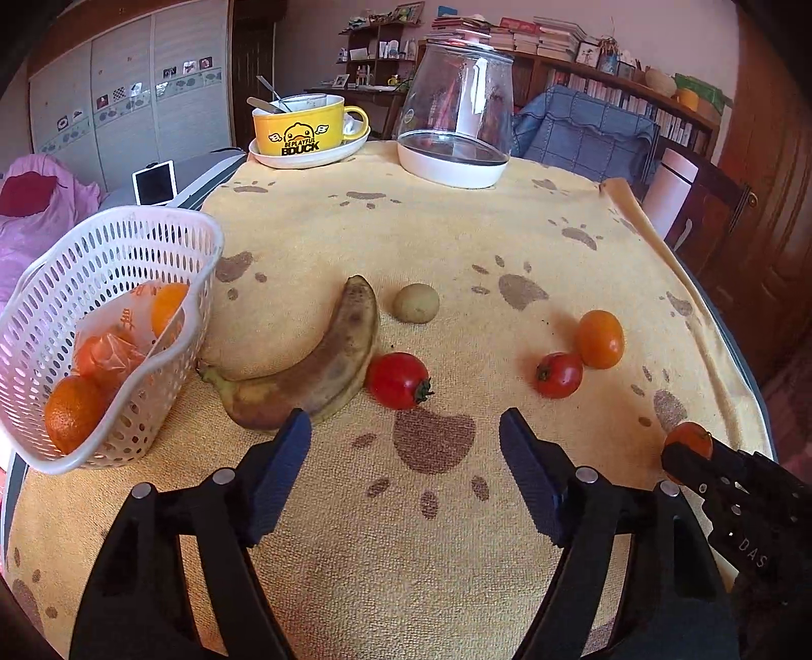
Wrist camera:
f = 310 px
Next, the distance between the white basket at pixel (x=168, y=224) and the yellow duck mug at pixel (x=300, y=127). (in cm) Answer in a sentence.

The direct distance between the white basket at pixel (x=168, y=224) and the yellow duck mug at pixel (x=300, y=127) works out to 25.7 cm.

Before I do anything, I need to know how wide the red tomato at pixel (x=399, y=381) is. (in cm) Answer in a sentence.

The red tomato at pixel (x=399, y=381) has a width of 3.2 cm.

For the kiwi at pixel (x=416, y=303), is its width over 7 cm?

no

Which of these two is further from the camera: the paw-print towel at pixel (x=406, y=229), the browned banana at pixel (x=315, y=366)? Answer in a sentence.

Measured from the camera, the farther of the paw-print towel at pixel (x=406, y=229) and the browned banana at pixel (x=315, y=366) is the paw-print towel.

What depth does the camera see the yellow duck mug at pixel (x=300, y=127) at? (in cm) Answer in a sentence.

The yellow duck mug at pixel (x=300, y=127) is at a depth of 32.2 cm.

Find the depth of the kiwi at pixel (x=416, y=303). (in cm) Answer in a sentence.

Along the camera's viewing axis, the kiwi at pixel (x=416, y=303) is 18.9 cm out.

